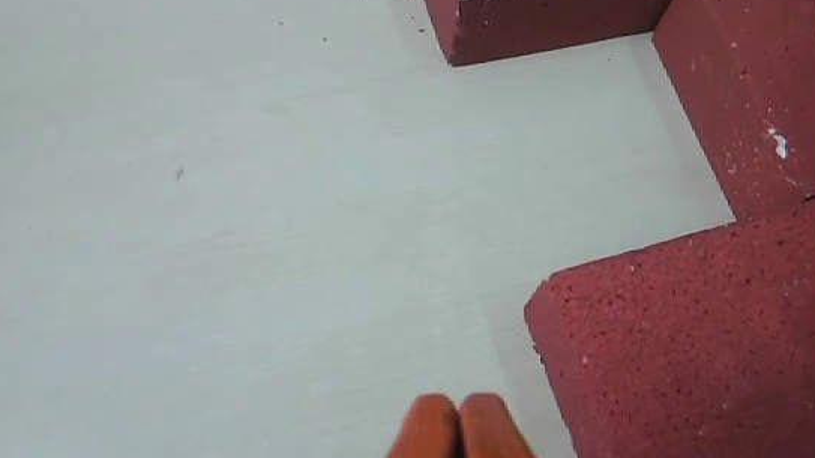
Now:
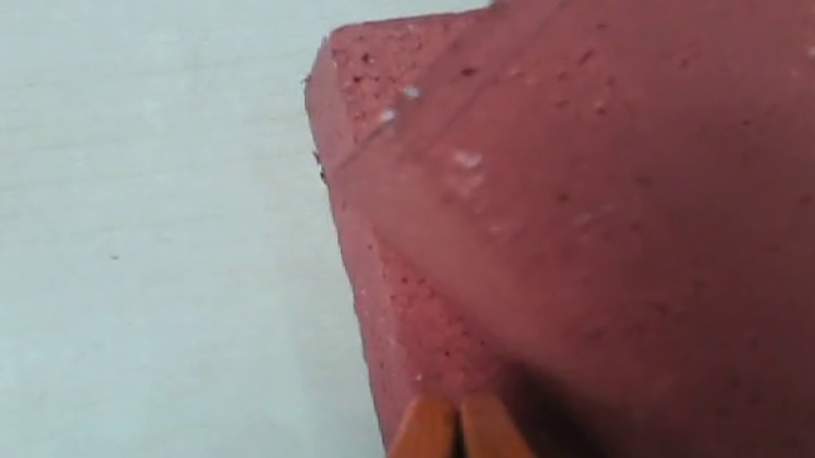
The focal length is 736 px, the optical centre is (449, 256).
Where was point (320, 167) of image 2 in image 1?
[539, 355]
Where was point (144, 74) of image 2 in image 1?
[432, 312]
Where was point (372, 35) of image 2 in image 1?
[572, 274]
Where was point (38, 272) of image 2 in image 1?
[387, 436]
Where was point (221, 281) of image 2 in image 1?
hidden
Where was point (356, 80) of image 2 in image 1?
[566, 301]
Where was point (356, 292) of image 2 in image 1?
[575, 432]
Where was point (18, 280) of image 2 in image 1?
[377, 441]
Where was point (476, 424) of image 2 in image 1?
on the gripper
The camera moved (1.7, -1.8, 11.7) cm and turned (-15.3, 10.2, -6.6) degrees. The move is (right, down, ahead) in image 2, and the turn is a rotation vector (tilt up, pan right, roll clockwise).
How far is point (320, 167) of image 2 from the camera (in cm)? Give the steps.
In image 1: (539, 355)
Lens distortion: small
Corrected for the turn = (539, 355) rotated by (15.3, -10.2, 6.6) degrees = (406, 159)
Disparity in x = 406 - 320 = 86 px
Pixels from centre = 406 - 449 = -43 px
Depth = (focal length × move right - pixels from centre × move ahead) / disparity = (736 × 1.7 - (-43) × 11.7) / 86 = (1251.2 - (-503.1)) / 86 = 1754.3 / 86 = 20.4 cm
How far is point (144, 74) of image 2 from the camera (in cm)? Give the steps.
In image 1: (432, 312)
Lens distortion: small
Corrected for the turn = (432, 312) rotated by (15.3, -10.2, 6.6) degrees = (302, 102)
Disparity in x = 302 - 144 = 158 px
Pixels from centre = 302 - 449 = -147 px
Depth = (focal length × move right - pixels from centre × move ahead) / disparity = (736 × 1.7 - (-147) × 11.7) / 158 = (1251.2 - (-1719.9)) / 158 = 2971.1 / 158 = 18.8 cm
